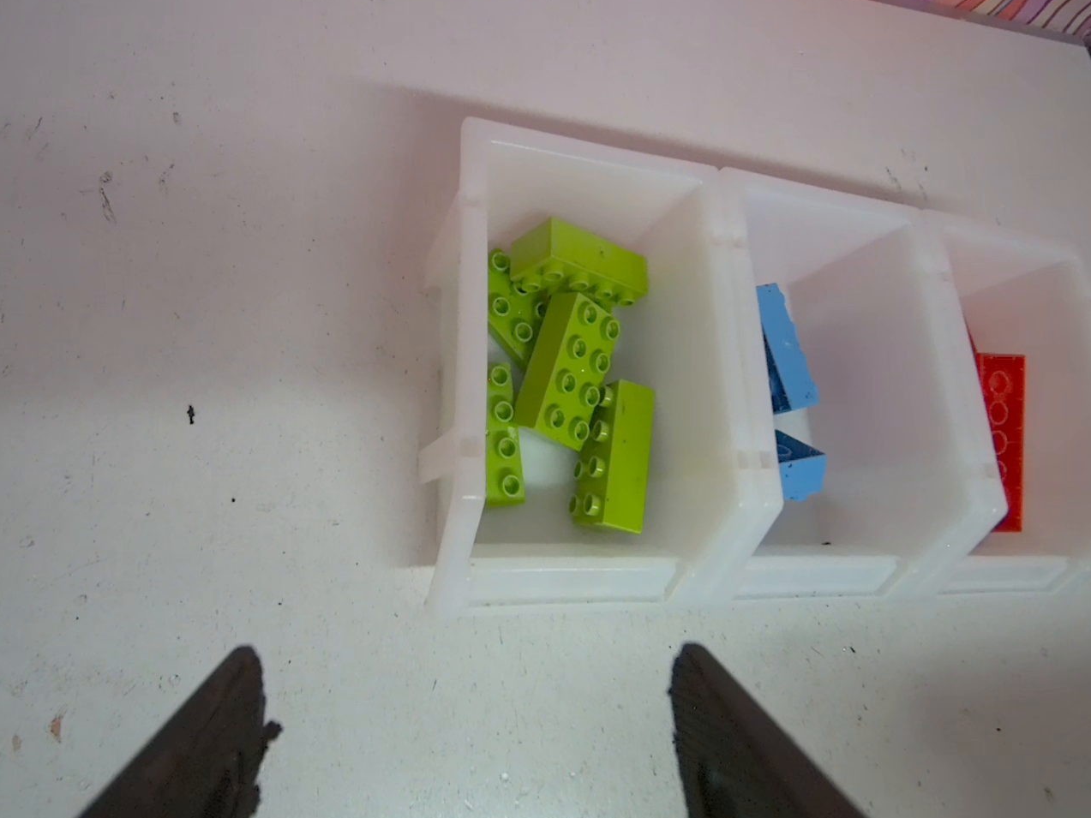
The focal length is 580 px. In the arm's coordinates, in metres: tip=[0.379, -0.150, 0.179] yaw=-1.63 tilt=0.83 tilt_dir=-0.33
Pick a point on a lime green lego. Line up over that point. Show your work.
Lime green lego: at (609, 502)
Where the gripper would land: (352, 612)
Offset right in the image ~ 0.106 m
Offset up in the image ~ 0.041 m
Image right, in the arm's axes = (cos(yaw), sin(yaw)) = (cos(-1.63), sin(-1.63)) = (-0.059, -0.998)
Image up, in the arm's axes = (-sin(yaw), cos(yaw)) = (0.998, -0.059)
Move = offset right * image right + offset up * image up = 0.106 * (-0.059, -0.998) + 0.041 * (0.998, -0.059) = (0.035, -0.108) m
Goal = tip + move = (0.379, -0.150) + (0.035, -0.108) = (0.414, -0.258) m
Length of the move = sqrt(0.035**2 + (-0.108)**2) = 0.114 m
Lined up to begin with (within 0.02 m)? 0.114 >= 0.02, so no
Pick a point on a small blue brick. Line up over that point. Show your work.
Small blue brick: at (786, 362)
Where the gripper would land: (352, 612)
Offset right in the image ~ 0.213 m
Offset up in the image ~ 0.111 m
Image right, in the arm's axes = (cos(yaw), sin(yaw)) = (cos(-1.63), sin(-1.63)) = (-0.059, -0.998)
Image up, in the arm's axes = (-sin(yaw), cos(yaw)) = (0.998, -0.059)
Move = offset right * image right + offset up * image up = 0.213 * (-0.059, -0.998) + 0.111 * (0.998, -0.059) = (0.098, -0.219) m
Goal = tip + move = (0.379, -0.150) + (0.098, -0.219) = (0.477, -0.369) m
Length of the move = sqrt(0.098**2 + (-0.219)**2) = 0.240 m
Lined up to begin with (within 0.02 m)? 0.240 >= 0.02, so no
